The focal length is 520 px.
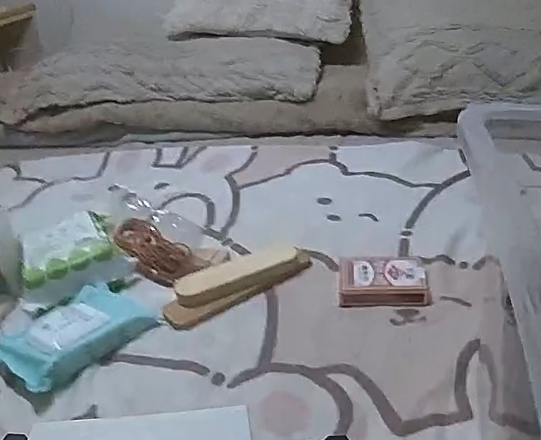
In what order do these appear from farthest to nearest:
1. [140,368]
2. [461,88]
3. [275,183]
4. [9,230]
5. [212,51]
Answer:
1. [212,51]
2. [461,88]
3. [275,183]
4. [9,230]
5. [140,368]

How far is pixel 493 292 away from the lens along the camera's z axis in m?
0.47

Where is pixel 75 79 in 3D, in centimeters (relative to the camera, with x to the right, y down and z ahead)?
(-38.8, -30.3, 98.7)

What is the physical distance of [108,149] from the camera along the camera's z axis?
3.099 feet

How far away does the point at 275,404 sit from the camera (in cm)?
37.1

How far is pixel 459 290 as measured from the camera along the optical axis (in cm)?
47.6

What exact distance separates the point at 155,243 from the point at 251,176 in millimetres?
239

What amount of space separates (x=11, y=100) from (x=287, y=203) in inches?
28.75

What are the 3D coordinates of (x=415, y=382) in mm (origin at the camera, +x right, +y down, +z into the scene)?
(116, 121, 377)

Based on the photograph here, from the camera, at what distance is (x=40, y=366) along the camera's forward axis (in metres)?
0.39

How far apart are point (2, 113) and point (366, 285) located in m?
0.93

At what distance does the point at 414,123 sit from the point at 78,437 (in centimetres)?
85.5

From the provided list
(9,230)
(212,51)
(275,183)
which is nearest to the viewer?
(9,230)

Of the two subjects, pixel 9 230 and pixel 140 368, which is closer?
pixel 140 368

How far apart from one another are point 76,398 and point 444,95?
75.0 centimetres

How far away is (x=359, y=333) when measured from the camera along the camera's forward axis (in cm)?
44.0

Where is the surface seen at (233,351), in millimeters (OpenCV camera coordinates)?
(-31, 113, 431)

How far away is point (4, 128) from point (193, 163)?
0.51 m

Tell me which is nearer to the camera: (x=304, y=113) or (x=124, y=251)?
(x=124, y=251)

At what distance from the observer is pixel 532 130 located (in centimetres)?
32.4

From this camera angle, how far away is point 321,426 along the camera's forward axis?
0.35 m

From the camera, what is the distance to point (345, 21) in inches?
39.44

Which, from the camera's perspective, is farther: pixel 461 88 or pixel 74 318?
pixel 461 88
